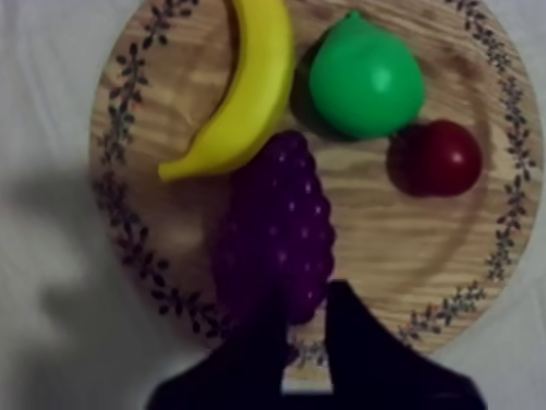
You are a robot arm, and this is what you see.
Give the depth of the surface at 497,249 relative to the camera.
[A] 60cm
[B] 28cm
[B]
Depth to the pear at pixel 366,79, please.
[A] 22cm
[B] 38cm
[A]
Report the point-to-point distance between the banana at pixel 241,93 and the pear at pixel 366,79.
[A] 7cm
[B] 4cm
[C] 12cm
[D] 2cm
[A]
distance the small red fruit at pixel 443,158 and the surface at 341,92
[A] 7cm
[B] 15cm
[A]
